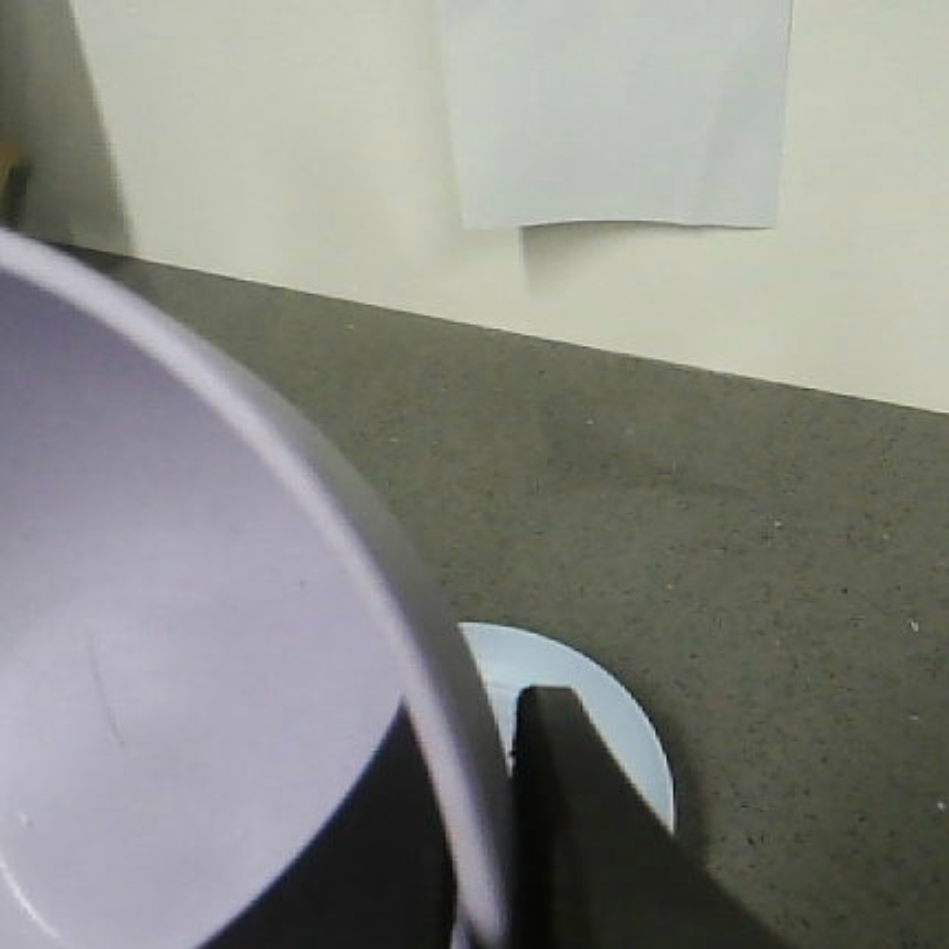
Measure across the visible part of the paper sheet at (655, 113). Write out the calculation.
Actual span ~ 20.3 cm
Edge pixels: (449, 113), (782, 113)
Span in the image = 782 - 449 = 333 px
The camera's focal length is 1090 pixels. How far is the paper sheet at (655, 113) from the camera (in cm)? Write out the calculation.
Distance = focal length * actual span / span in the image = 1090 * 20.3 / 333 = 66.4 cm
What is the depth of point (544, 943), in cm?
8.4
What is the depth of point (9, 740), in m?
0.157
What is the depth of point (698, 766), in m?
0.523
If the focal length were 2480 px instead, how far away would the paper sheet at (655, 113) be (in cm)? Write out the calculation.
Distance = focal length * actual span / span in the image = 2480 * 20.3 / 333 = 151.2 cm
